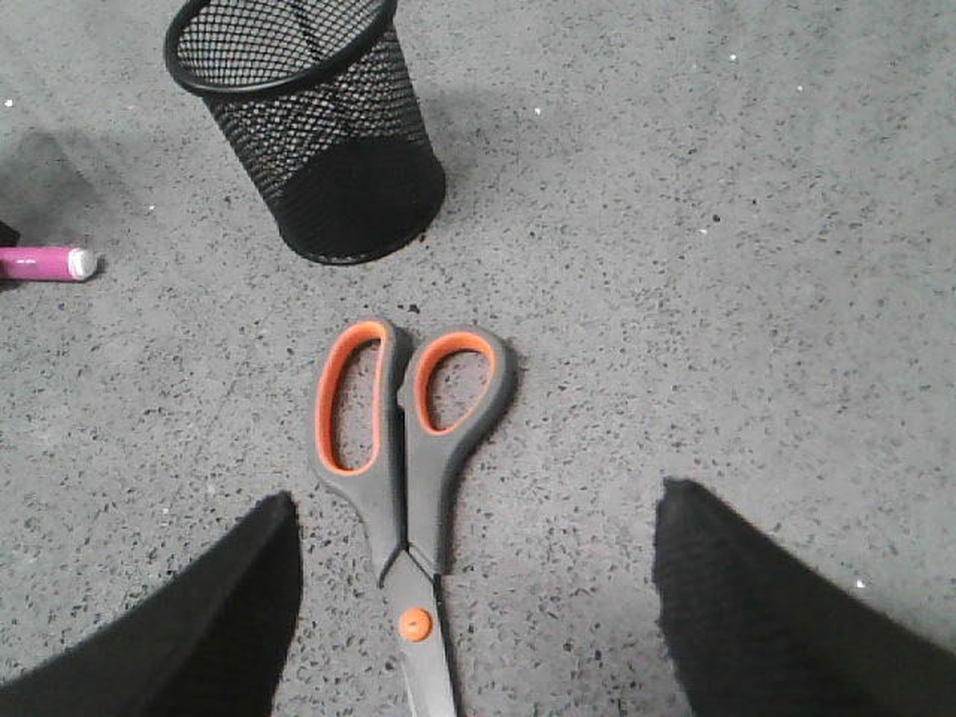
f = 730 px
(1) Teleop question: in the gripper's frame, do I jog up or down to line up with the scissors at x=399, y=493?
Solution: Down
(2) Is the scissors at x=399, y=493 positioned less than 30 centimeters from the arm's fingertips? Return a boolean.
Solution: True
